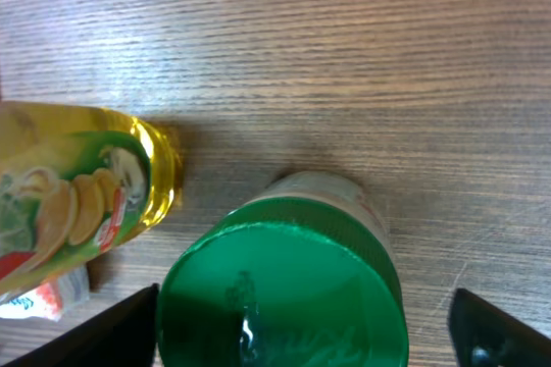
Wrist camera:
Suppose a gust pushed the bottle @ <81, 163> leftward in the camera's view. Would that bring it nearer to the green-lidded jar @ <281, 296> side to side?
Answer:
no
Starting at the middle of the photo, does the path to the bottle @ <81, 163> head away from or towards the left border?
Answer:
towards
